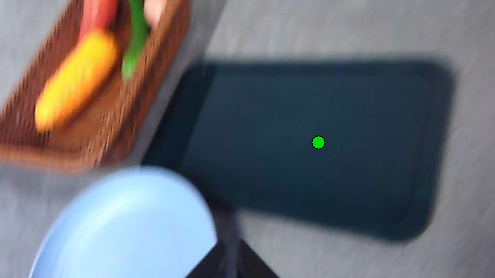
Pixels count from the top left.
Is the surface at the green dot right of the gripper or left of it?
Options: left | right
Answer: right
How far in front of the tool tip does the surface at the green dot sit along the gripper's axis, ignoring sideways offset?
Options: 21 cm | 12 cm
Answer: 21 cm
